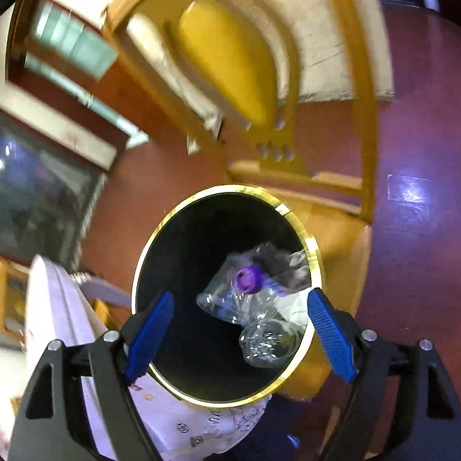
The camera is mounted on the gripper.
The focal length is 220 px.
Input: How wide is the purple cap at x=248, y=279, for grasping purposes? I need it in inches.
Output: 1.6
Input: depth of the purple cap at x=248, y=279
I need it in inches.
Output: 11.6
